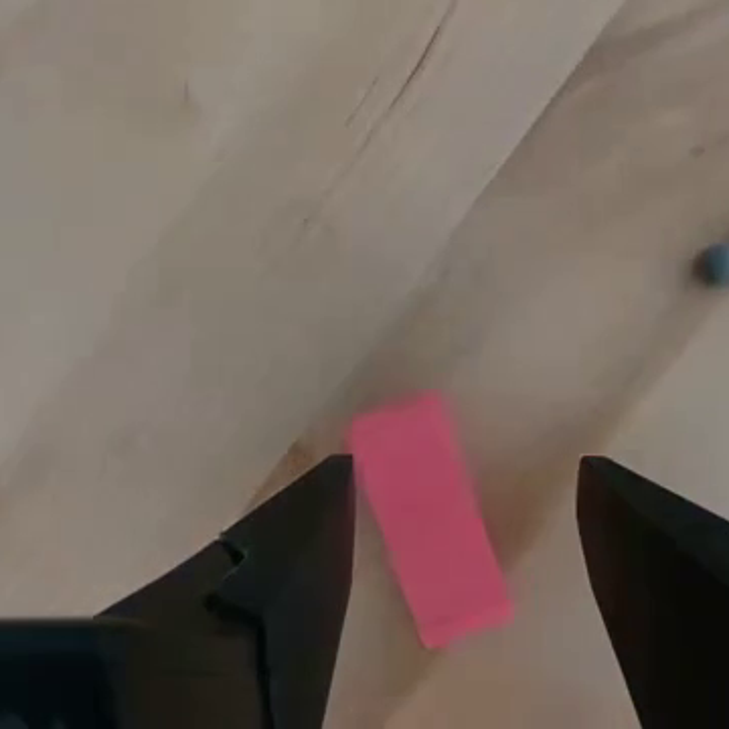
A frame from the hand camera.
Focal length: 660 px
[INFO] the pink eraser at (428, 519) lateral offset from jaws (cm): left by 0.7
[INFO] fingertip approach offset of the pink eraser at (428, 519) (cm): 1.6
